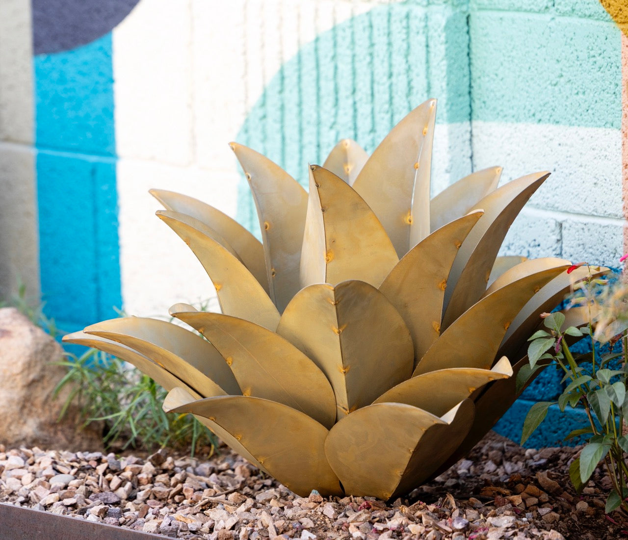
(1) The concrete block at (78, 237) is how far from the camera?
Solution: Approximately 1.22 metres.
